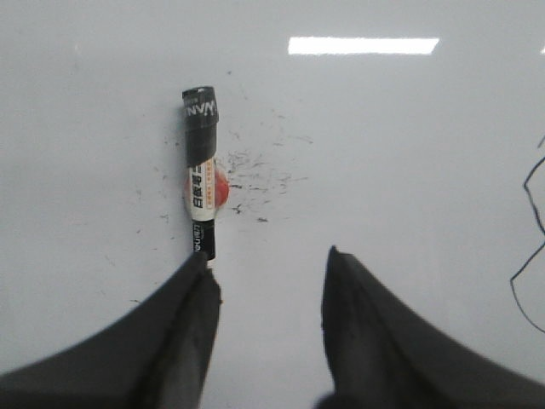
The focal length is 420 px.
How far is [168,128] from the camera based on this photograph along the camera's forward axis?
0.276 metres

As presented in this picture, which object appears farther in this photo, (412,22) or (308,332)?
(308,332)

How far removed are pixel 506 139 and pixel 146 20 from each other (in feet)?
0.815

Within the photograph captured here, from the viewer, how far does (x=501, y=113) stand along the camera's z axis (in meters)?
0.283

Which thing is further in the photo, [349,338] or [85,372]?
[349,338]

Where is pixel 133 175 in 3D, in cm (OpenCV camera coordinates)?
(-9.5, -0.7, 28.4)

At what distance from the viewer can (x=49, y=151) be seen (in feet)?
0.907

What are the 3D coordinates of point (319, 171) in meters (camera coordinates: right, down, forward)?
(0.032, -0.010, 0.289)

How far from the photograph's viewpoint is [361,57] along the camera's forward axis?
0.268 metres

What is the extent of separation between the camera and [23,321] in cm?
31.3

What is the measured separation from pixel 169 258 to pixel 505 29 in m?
0.271

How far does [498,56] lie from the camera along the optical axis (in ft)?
0.892

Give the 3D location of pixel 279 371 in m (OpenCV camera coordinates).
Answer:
(0.005, 0.150, 0.339)

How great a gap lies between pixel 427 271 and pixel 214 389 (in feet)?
0.639

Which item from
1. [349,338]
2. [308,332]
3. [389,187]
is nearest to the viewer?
[349,338]

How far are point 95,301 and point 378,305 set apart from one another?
0.897 feet

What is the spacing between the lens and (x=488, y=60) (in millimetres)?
272

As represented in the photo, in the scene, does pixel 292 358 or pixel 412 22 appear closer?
pixel 412 22

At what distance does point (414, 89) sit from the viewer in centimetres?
27.6

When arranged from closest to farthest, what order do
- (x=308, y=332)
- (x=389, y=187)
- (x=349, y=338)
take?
(x=349, y=338)
(x=389, y=187)
(x=308, y=332)

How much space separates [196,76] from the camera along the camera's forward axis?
26.7 centimetres

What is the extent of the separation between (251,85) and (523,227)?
0.221 meters

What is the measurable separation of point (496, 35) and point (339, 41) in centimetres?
10.0
